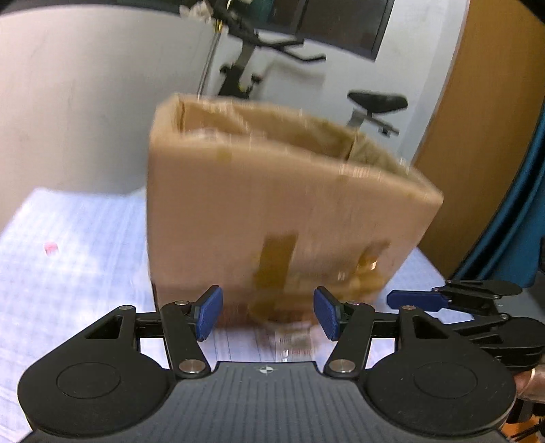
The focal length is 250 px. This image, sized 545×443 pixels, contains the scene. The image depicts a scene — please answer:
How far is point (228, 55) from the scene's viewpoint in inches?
55.09

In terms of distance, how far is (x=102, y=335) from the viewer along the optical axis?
6.9cm

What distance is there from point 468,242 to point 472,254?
1.95 inches

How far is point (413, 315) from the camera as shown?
8.1 centimetres

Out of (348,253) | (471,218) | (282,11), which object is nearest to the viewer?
(348,253)

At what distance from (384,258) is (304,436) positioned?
26.7 cm

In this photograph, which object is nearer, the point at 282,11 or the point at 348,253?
the point at 348,253

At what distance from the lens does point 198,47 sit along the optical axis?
4.232 feet

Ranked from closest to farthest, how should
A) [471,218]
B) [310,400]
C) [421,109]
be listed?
[310,400] → [471,218] → [421,109]

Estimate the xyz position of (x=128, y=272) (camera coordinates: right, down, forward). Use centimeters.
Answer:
(-21.4, 6.7, 33.8)

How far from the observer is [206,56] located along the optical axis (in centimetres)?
141.2

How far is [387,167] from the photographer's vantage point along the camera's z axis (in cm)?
29.8

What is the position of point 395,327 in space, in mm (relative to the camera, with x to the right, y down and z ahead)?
(46, 37, 82)

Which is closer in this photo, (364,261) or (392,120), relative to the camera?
(364,261)

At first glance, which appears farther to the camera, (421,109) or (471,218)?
(421,109)

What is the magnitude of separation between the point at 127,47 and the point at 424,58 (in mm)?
1578

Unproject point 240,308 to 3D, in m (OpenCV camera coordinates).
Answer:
(-0.036, 0.092, 0.283)

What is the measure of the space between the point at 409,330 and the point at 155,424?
7.8 cm

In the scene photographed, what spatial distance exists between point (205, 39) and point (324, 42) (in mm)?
809

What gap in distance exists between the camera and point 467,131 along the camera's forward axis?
1.768 ft

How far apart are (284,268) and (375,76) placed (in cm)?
144.5

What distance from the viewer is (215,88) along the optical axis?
157.1 centimetres

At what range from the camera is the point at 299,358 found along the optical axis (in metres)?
0.302
